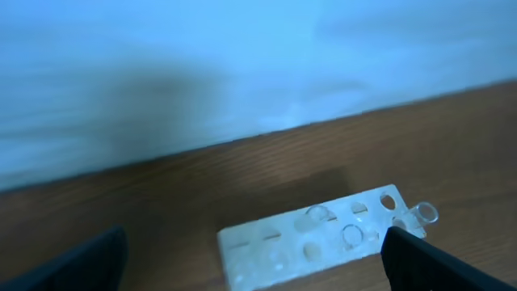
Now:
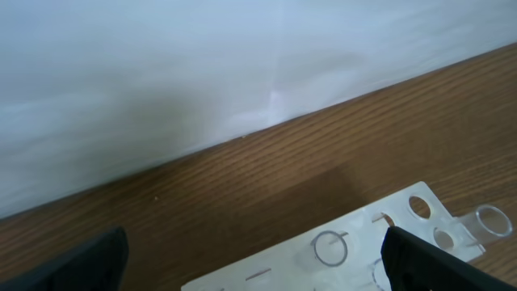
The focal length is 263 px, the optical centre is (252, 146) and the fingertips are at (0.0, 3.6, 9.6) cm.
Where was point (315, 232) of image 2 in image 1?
[309, 207]
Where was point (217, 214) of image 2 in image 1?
[239, 192]
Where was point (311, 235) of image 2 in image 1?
[307, 208]
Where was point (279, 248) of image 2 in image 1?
[285, 215]
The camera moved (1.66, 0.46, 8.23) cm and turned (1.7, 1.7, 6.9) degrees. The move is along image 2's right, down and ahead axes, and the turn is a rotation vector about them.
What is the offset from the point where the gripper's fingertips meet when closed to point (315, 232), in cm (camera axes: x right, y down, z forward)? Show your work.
Match in image 1: (309, 207)
Lens distortion: small
Corrected for the turn = (309, 207) rotated by (-1.7, -1.7, -6.9) degrees = (309, 208)
Shift in y = 208 − 232 = -24 px
Pixels from centre = 208 − 146 = 62 px
Depth = (focal length × move down − pixels from centre × move ahead) / shift = (263 × 0.46 − 62 × 8.23) / (-24) = (120.98 − 510.26) / (-24) = -389.28 / (-24) = 16.2 cm
Right of the camera = (x − centre x) × depth / focal length = (315 − 252) × 16.2 / 263 = 3.9 cm
Down from the camera = (y − centre y) × depth / focal length = (232 − 146) × 16.2 / 263 = 5.3 cm
From the fingertips = (right, down, depth) − fingertips = (3.9, 5.3, 16.2) − (0.0, 3.6, 9.6) = (3.9, 1.7, 6.6) cm
Between the fingers? no
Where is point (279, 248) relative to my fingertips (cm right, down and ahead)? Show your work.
Match in image 1: (285, 215)
Lens distortion: small
Corrected for the turn = (285, 215) rotated by (-1.7, -1.7, -6.9) degrees = (286, 219)
Shift in y = 219 − 248 = -29 px
Pixels from centre = 219 − 146 = 73 px
Depth = (focal length × move down − pixels from centre × move ahead) / shift = (263 × 0.46 − 73 × 8.23) / (-29) = (120.98 − 600.79) / (-29) = -479.81 / (-29) = 16.5 cm
Right of the camera = (x − centre x) × depth / focal length = (279 − 252) × 16.5 / 263 = 1.7 cm
Down from the camera = (y − centre y) × depth / focal length = (248 − 146) × 16.5 / 263 = 6.4 cm
From the fingertips = (right, down, depth) − fingertips = (1.7, 6.4, 16.5) − (0.0, 3.6, 9.6) = (1.7, 2.8, 6.9) cm
Between the fingers? no
